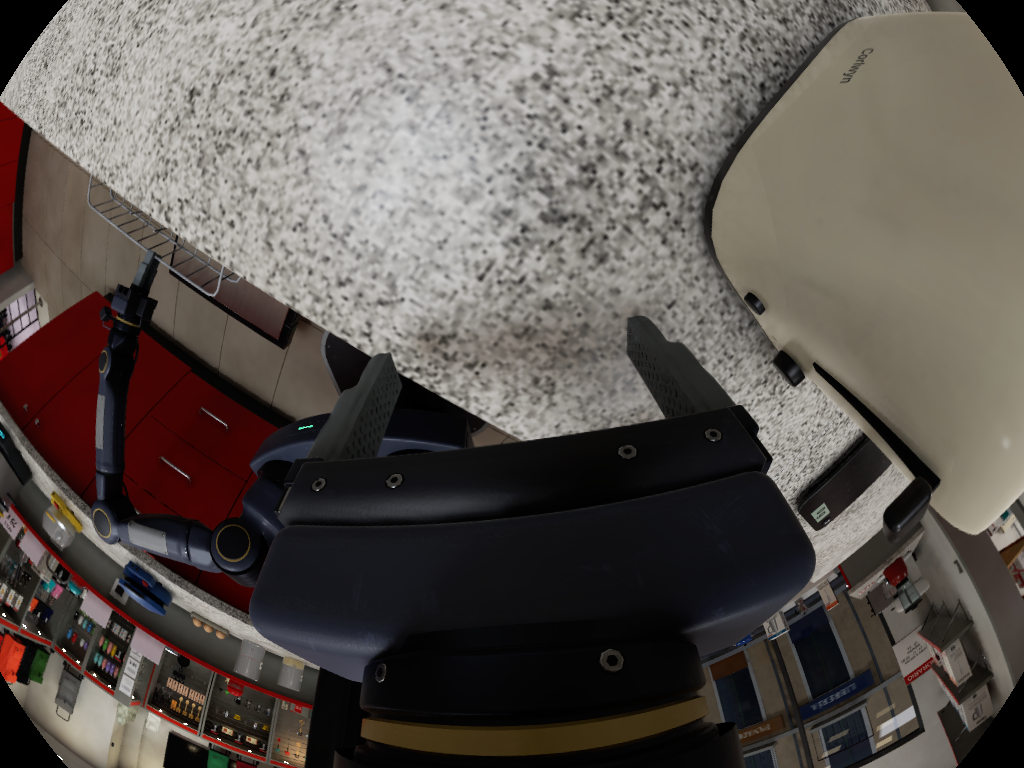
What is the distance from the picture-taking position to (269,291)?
17.3 cm

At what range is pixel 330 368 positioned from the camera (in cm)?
94.7

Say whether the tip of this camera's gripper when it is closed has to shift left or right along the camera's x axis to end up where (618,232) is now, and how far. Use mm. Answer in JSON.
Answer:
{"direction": "right", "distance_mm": 56}

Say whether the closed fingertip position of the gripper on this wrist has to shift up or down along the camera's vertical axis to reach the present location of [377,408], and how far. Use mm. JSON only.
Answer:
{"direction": "down", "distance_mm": 25}

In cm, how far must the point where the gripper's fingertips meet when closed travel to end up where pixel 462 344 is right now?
4.6

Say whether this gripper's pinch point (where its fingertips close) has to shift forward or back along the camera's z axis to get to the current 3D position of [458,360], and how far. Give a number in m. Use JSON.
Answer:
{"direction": "forward", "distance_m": 0.042}

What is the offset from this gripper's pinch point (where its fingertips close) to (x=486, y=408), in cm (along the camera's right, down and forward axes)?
(-1.5, 3.1, 6.2)

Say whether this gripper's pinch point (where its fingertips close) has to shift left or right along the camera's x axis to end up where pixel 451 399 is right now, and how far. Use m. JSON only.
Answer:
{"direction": "left", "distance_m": 0.037}

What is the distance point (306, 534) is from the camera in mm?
61

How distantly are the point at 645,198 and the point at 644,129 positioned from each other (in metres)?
0.04

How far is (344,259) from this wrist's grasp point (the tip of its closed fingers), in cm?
10.3

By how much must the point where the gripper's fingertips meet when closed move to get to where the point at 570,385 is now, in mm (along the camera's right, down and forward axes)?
(37, 16, 55)

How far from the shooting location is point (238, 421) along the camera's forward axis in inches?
43.87

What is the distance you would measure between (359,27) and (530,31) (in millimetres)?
84

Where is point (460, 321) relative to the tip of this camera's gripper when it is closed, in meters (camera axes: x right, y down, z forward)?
(-0.028, -0.019, 0.029)

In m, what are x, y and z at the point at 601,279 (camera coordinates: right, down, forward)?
(0.048, -0.056, 0.181)

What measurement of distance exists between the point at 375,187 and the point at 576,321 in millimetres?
130

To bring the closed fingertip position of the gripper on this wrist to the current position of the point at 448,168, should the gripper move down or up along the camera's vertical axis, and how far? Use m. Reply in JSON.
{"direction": "up", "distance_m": 0.088}

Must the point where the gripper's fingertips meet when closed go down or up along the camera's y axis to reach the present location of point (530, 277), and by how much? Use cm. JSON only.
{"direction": "up", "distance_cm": 4.1}

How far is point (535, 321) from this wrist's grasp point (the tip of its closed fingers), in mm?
39
